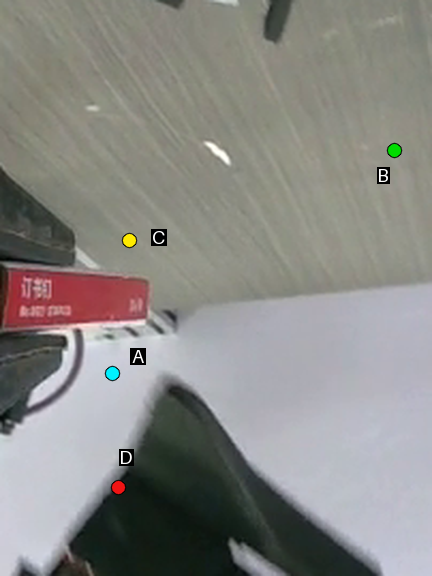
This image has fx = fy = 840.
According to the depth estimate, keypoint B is 545 mm from the camera.
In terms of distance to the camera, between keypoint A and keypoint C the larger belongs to keypoint A.
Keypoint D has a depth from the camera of 297 mm.
